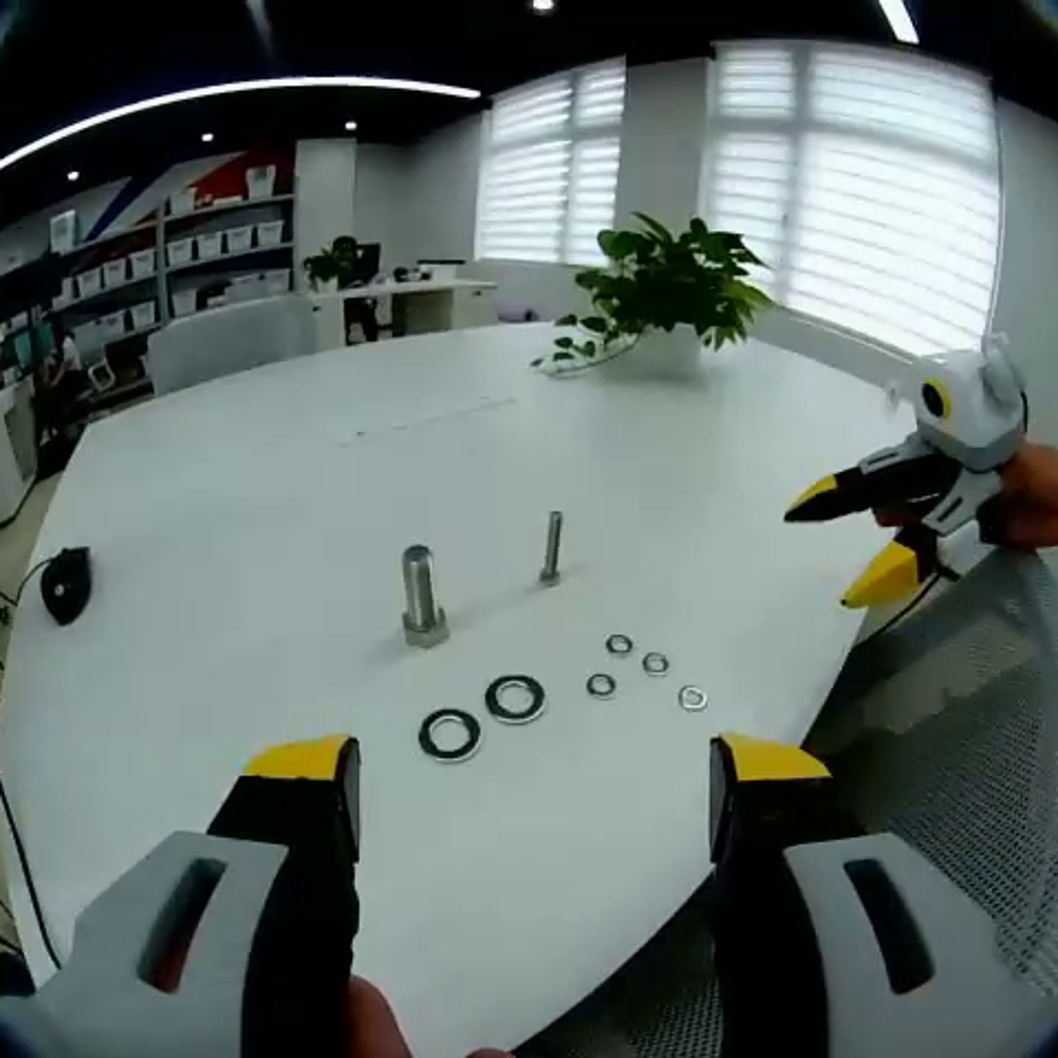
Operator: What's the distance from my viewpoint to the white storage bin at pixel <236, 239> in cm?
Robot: 308.6
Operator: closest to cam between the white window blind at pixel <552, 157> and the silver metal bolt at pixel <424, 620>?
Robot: silver metal bolt
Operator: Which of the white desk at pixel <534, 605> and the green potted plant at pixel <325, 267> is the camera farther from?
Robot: green potted plant
